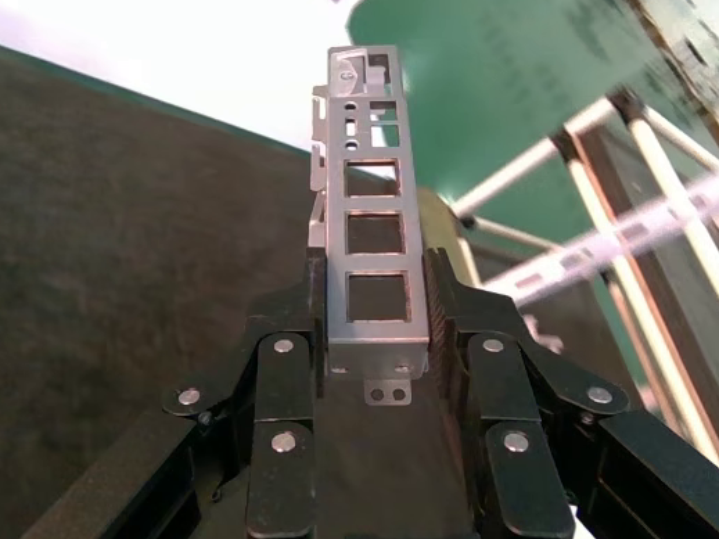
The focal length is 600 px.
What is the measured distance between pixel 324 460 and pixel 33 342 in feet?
0.465

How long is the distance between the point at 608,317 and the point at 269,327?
159.3 centimetres

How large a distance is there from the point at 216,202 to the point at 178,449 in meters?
0.232

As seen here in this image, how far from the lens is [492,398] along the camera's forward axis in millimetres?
106

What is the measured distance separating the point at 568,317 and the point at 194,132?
49.80 inches

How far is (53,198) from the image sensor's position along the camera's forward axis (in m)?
0.250

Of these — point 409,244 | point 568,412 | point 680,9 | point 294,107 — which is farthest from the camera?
point 680,9

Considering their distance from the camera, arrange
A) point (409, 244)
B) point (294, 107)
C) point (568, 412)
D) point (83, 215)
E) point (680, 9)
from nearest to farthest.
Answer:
point (568, 412) → point (409, 244) → point (83, 215) → point (294, 107) → point (680, 9)

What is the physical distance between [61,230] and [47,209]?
0.011m

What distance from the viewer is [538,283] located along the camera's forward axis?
0.530 meters

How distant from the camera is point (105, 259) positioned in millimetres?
255

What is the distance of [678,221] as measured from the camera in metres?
0.453

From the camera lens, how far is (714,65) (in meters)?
6.918

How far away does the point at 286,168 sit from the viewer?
367 mm

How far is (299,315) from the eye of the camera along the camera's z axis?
13.4 cm

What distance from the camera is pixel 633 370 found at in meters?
1.558

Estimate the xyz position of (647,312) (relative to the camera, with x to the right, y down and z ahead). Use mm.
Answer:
(427, 64, 905)

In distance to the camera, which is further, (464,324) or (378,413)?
(378,413)

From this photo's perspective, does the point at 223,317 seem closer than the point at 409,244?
No

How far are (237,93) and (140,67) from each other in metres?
0.073

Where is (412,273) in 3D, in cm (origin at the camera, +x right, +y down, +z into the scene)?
(1.4, 0.1, 16.4)

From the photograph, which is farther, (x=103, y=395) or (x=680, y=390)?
(x=680, y=390)

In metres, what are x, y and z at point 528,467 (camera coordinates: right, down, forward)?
(0.025, 0.030, 0.091)
